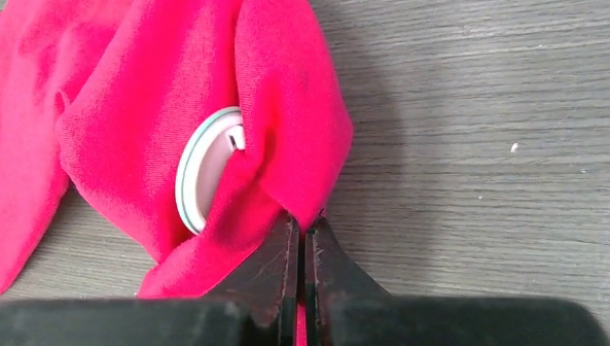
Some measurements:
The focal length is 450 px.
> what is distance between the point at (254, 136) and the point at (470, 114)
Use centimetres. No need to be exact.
9
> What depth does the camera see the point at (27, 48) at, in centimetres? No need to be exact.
27
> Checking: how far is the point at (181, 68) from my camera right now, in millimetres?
190
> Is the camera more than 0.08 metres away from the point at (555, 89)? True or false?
true
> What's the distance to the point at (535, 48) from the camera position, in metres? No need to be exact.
0.18
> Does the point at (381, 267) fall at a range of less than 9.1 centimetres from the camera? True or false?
false
